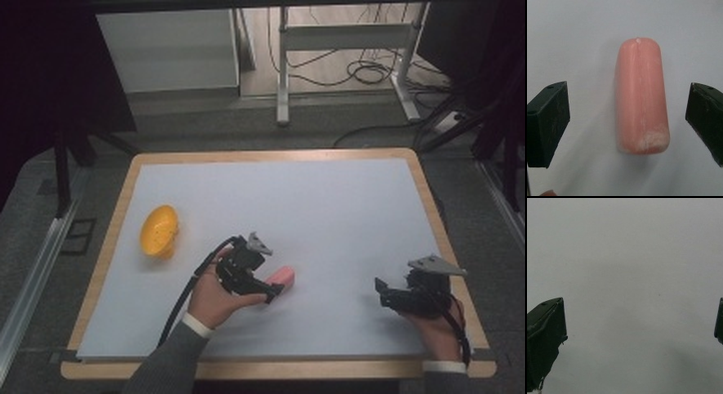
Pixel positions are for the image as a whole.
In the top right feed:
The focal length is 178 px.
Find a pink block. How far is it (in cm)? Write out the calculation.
Position in the image: (641, 98)
Edges: (637, 37), (644, 153)
Size in pixels = sqrt((644 - 637)**2 + (153 - 37)**2) = 116 px
Physical size ~ 7.7 cm
Depth = focal length * physical size / size in pixels = 178 * 7.7 / 116 = 11.8 cm
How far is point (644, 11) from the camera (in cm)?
19.4
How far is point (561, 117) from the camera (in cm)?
9.7
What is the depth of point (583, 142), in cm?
15.1
